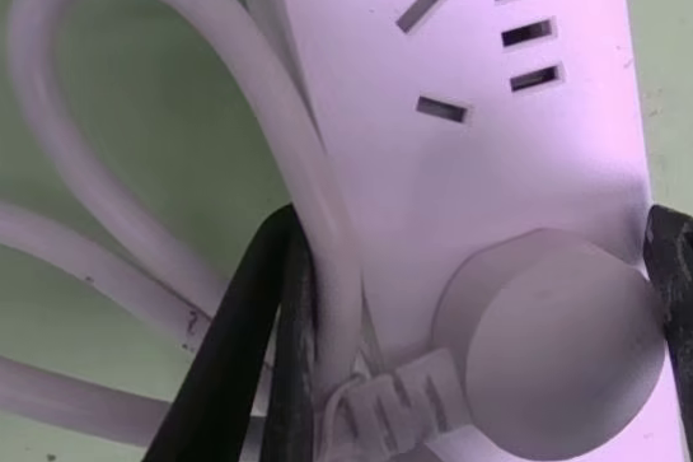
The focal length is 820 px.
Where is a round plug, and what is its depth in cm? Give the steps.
Location: (566, 350)
Edges: (508, 240), (602, 444)
Span in pixels = √((602 − 508)² + (444 − 240)²) = 225 px
Physical span ≈ 3.6 cm
Depth = focal length × physical span / span in pixels = 820 × 3.6 / 225 = 13.1 cm
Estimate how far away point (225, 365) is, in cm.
10.2
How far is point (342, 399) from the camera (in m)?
0.132
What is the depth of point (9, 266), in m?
0.148
